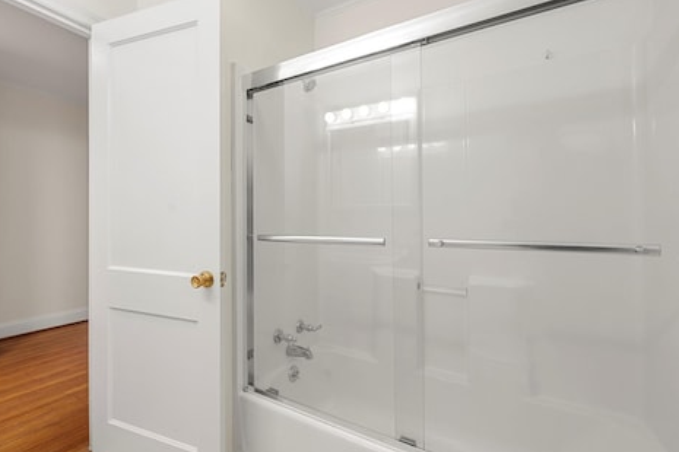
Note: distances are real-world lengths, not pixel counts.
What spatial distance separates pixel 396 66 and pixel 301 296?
3.73ft

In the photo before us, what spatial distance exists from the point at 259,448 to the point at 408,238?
3.62ft

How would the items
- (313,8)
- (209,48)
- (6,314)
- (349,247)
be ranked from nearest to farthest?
(209,48)
(349,247)
(313,8)
(6,314)

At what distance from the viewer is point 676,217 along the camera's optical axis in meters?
1.30

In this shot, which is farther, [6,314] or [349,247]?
[6,314]

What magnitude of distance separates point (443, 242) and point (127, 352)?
1.53m

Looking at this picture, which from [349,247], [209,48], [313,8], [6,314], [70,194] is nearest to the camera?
[209,48]

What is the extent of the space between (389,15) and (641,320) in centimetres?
187

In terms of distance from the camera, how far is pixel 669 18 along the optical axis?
127 cm

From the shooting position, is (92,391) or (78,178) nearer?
(92,391)

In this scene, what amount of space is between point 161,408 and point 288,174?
3.98 feet

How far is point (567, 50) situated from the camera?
153 cm

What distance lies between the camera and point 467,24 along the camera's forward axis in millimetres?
1289

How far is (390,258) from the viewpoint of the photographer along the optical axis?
1.62m

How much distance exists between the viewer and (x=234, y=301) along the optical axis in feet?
5.16

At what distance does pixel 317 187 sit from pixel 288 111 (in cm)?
40

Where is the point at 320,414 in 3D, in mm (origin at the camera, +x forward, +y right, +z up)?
(1431, -90, -768)

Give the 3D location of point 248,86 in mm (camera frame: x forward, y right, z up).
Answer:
(1640, -434, 643)

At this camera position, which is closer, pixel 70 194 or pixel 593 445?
pixel 593 445

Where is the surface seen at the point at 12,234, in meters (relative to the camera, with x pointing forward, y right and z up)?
(3.03, -3.11, -0.08)

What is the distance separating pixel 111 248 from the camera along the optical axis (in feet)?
4.96

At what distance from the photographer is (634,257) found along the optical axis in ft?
4.88

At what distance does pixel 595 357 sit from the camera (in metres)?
1.53
